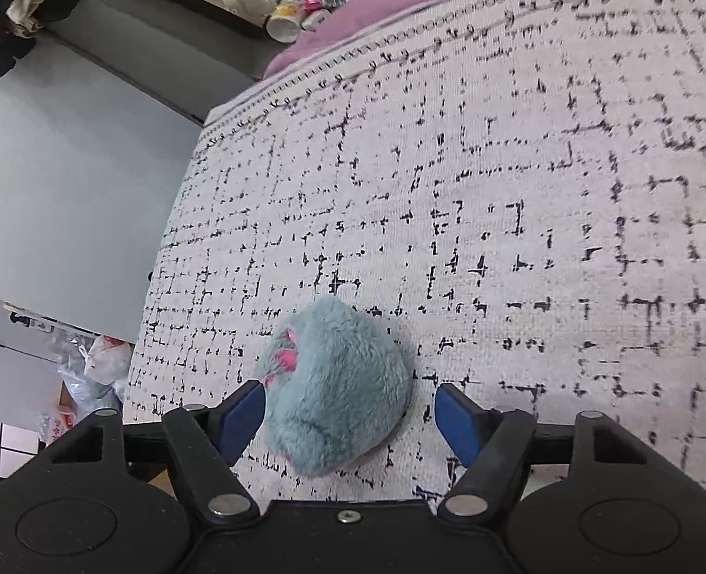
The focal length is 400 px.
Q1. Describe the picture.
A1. A black gripper with blue finger pads reaches toward a fluffy light-blue object with pink details on a white cloth patterned with dark broken lines.

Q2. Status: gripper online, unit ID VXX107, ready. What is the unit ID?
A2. VXX107

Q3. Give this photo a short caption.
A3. Gripper approaching a fluffy blue plush

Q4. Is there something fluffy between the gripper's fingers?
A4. Yes, a fluffy object sits between the gripper's fingers.

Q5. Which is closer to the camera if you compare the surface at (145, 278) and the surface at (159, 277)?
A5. surface at (159, 277)

